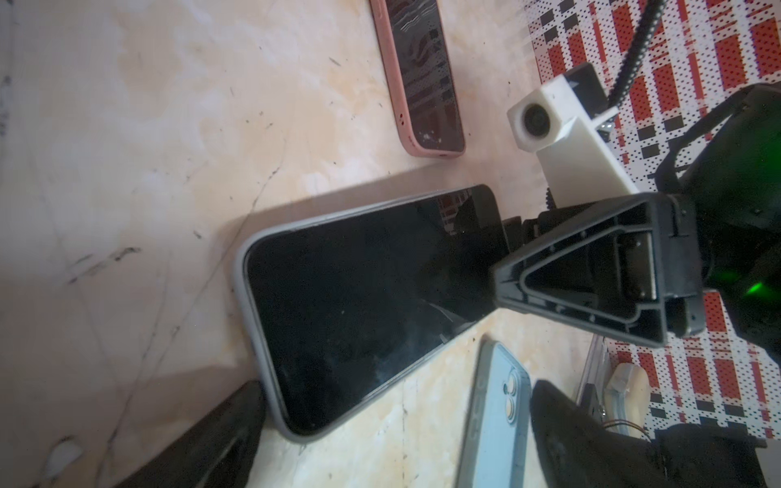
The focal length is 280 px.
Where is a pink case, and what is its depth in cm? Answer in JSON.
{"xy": [416, 149], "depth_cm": 17.9}
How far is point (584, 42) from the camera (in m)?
0.500
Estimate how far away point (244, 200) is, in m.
0.105
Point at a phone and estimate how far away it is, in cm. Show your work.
Position in the image: (362, 287)
Opposite edges: (355, 210), (402, 376)
Apparent size = sqrt((402 - 355)^2 + (376 - 210)^2) = 173 px
Physical size ≈ 7.4 cm
Distance from the camera = focal length * physical size / apparent size = 280 * 7.4 / 173 = 12.0 cm
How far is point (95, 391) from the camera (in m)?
0.072
